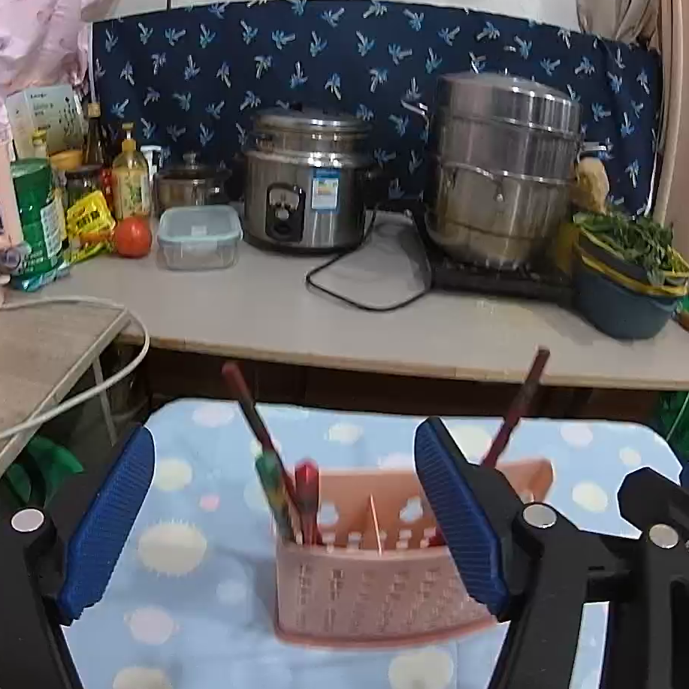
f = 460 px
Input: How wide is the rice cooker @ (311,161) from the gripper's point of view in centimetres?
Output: Roughly 23cm
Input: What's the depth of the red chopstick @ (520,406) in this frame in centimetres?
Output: Roughly 25cm
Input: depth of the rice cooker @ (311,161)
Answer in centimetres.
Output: Roughly 78cm
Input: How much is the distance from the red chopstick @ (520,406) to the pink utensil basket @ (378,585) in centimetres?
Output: Roughly 14cm
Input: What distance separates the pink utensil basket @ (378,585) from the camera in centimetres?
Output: Roughly 23cm
